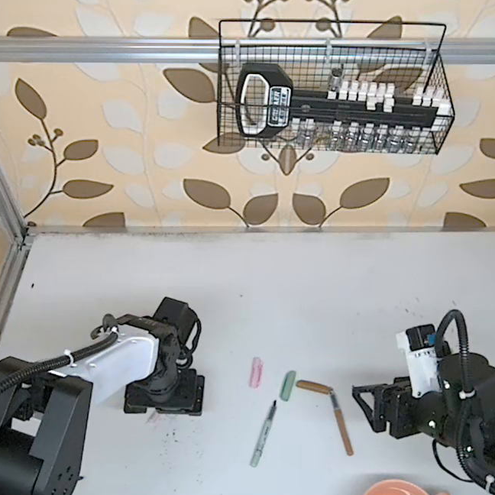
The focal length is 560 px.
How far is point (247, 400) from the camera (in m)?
0.984
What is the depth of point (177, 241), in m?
1.212
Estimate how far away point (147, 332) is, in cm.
68.9
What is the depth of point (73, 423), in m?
0.495
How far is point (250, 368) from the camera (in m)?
1.003
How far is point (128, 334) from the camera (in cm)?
67.6
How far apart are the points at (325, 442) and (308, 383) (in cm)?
11.4
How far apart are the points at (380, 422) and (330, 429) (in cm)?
19.0
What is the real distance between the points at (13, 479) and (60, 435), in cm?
5.6
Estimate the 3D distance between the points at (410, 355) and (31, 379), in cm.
47.0
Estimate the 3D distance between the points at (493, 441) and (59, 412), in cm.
46.7
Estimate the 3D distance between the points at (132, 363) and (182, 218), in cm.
64.2
